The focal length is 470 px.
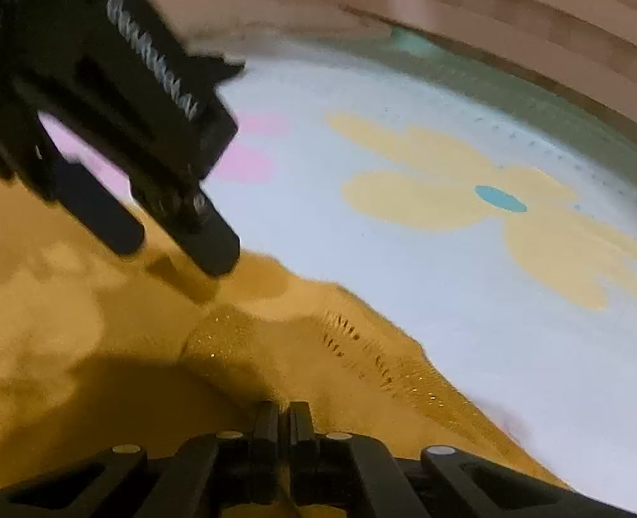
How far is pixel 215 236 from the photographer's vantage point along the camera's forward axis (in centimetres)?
16.0

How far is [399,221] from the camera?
0.307m

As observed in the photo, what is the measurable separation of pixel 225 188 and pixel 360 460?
9.55 inches

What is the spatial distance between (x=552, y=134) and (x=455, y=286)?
48.7cm

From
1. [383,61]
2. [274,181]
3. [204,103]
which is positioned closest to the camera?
[204,103]

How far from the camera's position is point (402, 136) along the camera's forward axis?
0.449m

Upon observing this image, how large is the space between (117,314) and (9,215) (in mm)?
109

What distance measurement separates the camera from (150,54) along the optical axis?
4.10 inches

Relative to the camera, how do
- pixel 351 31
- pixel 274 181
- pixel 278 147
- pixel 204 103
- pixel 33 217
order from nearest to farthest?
pixel 204 103
pixel 33 217
pixel 274 181
pixel 278 147
pixel 351 31

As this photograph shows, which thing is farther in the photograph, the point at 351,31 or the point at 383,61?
the point at 351,31

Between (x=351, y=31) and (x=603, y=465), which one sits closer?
(x=603, y=465)

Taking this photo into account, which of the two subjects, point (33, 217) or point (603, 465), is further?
point (33, 217)

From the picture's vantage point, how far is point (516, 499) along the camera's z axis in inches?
2.80

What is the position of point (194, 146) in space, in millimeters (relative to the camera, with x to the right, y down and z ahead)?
(-32, -30, 121)

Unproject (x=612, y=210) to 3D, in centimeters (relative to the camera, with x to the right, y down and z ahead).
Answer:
(31.1, -6.0, 43.3)

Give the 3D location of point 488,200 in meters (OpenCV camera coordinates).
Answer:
(0.138, -0.049, 0.368)

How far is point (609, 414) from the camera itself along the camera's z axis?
0.195 metres

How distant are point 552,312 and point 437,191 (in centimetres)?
13.9

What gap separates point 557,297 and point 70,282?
0.904ft

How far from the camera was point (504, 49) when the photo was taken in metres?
0.842

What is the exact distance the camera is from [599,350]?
235 mm

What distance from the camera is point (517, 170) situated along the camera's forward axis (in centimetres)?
44.7

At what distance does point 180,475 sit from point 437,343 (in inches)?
6.42
